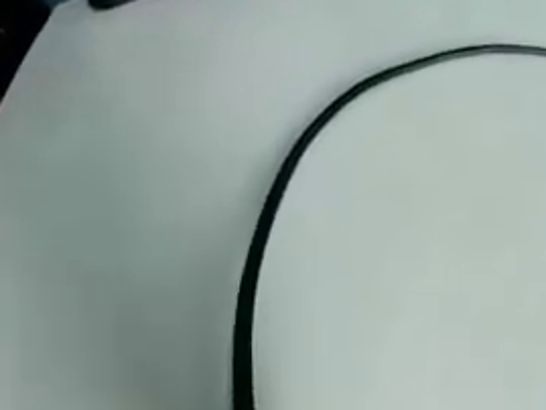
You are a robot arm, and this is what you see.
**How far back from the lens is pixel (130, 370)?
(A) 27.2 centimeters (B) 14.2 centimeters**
(B) 14.2 centimeters

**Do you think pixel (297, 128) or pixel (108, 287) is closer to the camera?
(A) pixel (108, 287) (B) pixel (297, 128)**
(A) pixel (108, 287)

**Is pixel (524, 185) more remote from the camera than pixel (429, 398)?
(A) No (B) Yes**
(B) Yes

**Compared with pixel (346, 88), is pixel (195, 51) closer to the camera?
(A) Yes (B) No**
(B) No

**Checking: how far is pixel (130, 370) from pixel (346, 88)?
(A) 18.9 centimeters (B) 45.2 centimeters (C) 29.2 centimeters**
(A) 18.9 centimeters

